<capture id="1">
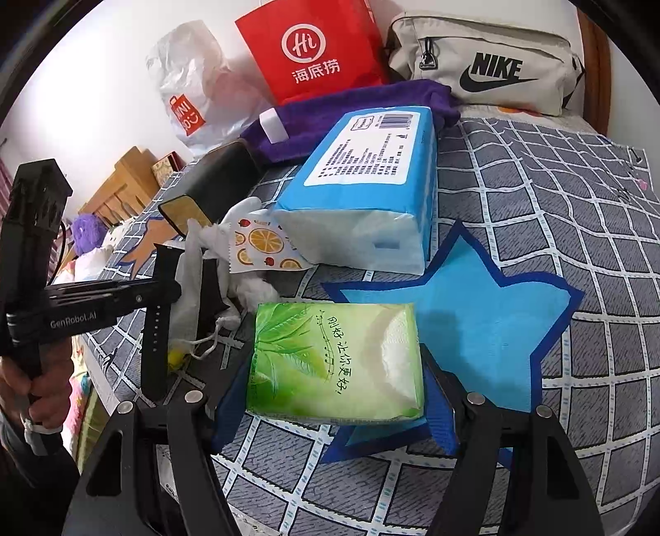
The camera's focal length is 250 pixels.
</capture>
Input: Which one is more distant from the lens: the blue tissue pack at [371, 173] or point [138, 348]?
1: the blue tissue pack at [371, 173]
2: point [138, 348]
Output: 2
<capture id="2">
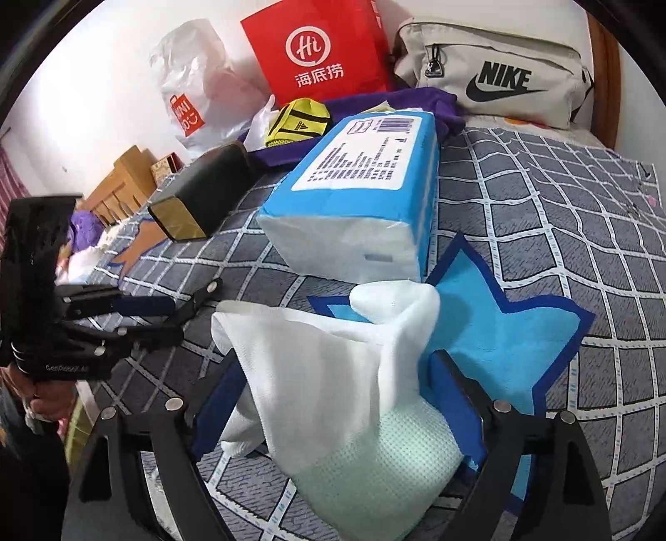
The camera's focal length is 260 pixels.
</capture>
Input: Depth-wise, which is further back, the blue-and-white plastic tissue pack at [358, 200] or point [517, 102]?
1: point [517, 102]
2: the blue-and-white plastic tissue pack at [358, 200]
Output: 1
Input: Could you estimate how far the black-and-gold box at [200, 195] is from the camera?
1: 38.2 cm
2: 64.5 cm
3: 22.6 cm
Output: 3
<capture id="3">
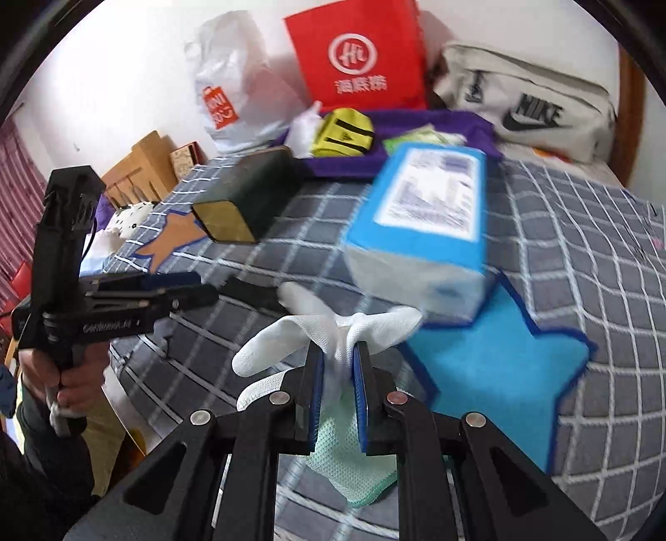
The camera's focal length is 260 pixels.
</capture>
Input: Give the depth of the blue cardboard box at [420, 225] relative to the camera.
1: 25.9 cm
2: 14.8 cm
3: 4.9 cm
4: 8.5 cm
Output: 2
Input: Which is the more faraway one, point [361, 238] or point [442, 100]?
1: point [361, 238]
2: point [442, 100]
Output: 2
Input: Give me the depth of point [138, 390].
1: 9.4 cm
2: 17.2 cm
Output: 2
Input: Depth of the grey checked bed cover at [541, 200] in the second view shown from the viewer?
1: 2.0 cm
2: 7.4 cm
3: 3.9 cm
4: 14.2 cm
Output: 4
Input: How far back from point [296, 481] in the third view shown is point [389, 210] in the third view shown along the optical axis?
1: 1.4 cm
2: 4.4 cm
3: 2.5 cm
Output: 2
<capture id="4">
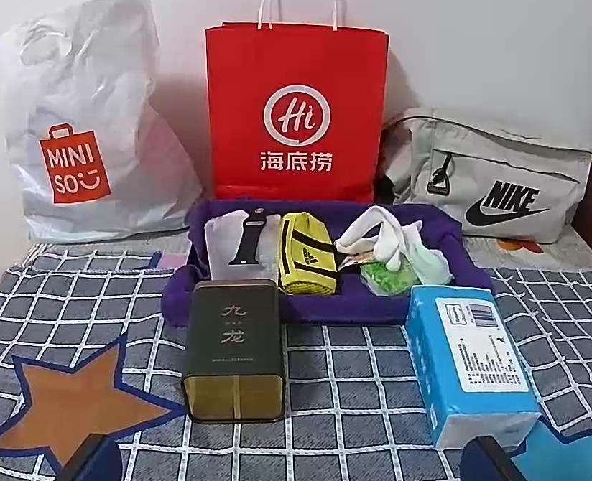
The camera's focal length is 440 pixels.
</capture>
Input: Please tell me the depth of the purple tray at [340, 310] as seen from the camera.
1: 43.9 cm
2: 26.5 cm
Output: 1
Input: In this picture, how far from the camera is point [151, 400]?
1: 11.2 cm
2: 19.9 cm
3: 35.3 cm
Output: 3
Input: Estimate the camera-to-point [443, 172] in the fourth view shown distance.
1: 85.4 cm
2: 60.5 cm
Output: 2
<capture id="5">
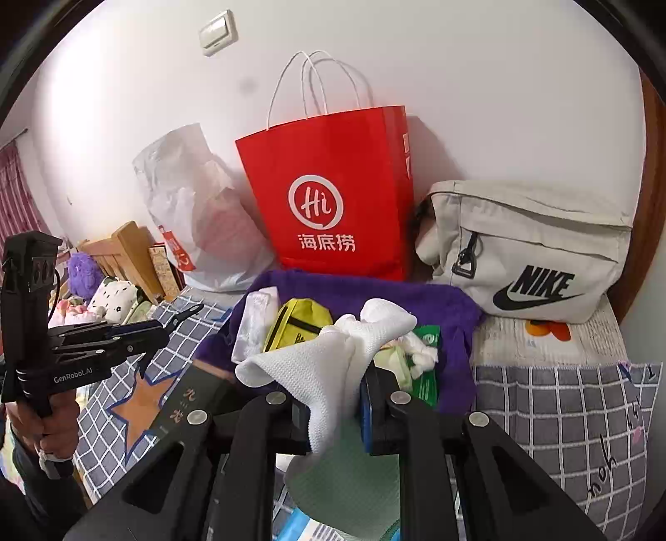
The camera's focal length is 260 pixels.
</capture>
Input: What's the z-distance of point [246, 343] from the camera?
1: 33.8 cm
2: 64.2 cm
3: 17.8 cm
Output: 1
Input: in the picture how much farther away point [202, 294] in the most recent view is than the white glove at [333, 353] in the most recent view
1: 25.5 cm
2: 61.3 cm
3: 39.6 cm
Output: 3
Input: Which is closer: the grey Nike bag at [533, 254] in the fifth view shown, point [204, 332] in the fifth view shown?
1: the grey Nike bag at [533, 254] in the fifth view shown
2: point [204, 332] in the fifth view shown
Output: 1
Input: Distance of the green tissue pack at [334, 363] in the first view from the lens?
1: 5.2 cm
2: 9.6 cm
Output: 2
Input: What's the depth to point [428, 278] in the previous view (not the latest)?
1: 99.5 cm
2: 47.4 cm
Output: 2
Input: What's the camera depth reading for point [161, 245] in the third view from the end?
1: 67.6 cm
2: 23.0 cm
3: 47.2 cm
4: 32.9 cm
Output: 4
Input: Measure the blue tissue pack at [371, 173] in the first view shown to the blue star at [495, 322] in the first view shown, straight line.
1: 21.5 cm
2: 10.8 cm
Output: 2
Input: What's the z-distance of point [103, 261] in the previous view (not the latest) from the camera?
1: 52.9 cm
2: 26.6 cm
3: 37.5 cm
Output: 1
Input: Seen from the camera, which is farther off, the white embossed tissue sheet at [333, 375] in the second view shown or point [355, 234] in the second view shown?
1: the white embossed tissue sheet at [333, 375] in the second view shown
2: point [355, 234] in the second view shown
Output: 2
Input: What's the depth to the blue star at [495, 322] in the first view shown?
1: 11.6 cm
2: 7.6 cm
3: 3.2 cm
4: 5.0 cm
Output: 1
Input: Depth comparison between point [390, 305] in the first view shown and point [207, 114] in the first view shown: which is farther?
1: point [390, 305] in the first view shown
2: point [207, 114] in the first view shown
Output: 2
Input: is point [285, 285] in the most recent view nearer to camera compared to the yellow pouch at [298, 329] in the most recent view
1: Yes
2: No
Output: 2
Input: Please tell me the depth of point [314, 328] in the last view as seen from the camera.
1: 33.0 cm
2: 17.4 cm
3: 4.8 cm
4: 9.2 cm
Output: 1
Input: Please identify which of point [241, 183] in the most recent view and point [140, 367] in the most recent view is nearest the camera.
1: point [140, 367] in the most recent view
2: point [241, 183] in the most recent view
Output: 1
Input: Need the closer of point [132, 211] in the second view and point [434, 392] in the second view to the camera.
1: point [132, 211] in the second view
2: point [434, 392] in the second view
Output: 2
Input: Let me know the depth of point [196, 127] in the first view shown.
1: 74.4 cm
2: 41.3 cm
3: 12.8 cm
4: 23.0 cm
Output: 2
